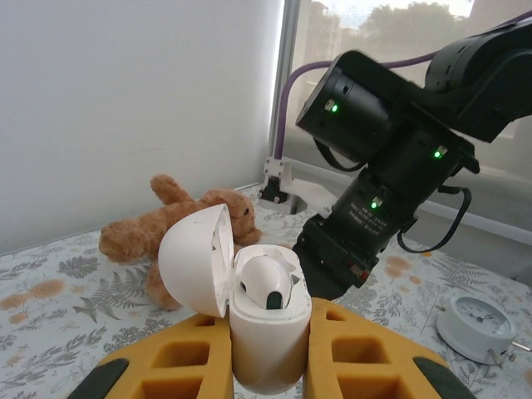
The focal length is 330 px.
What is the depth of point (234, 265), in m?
0.094
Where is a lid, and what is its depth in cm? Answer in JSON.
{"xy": [196, 251], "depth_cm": 7.8}
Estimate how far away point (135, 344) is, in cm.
7.0
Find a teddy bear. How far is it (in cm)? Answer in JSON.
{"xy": [128, 240], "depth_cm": 43.2}
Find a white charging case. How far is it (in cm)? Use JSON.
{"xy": [200, 268], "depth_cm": 7.6}
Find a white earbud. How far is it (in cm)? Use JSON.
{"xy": [267, 283], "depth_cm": 7.8}
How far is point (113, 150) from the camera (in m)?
0.670
